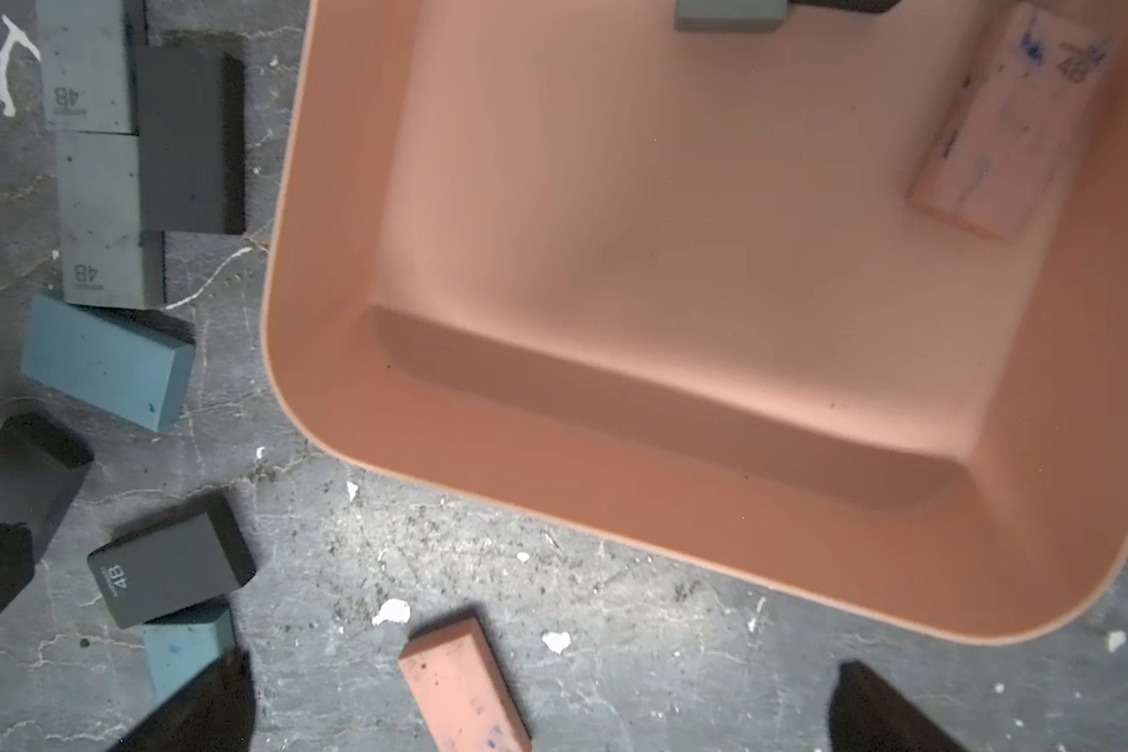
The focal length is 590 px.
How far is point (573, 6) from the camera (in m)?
0.151
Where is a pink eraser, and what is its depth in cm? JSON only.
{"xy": [466, 713], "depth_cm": 17.8}
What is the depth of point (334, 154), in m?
0.135
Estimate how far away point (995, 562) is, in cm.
14.2
